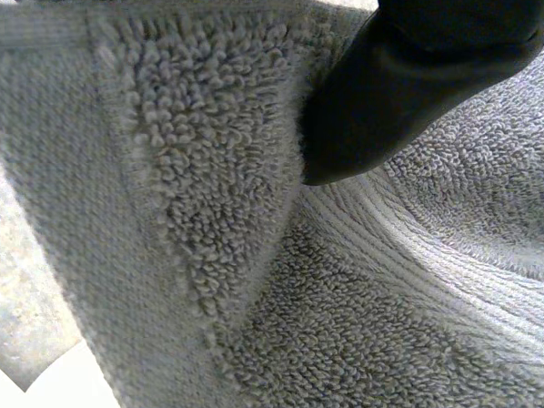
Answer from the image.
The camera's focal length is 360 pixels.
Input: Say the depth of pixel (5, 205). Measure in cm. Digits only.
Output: 45.8
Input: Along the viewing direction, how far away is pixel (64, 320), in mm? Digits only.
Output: 492
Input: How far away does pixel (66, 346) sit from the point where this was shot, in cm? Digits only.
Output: 49.5
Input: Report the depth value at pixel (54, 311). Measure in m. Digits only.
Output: 0.487
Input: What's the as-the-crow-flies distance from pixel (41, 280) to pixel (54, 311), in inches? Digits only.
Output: 1.8
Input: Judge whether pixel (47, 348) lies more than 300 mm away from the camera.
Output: Yep
